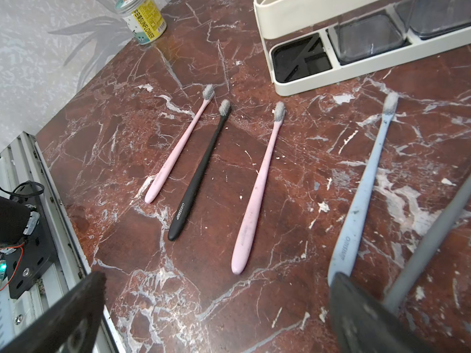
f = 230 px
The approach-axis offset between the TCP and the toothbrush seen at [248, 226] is 10.9 centimeters.
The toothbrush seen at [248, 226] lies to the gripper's right.
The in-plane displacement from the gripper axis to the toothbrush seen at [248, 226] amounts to 3.2 centimeters right and 7.5 centimeters down.
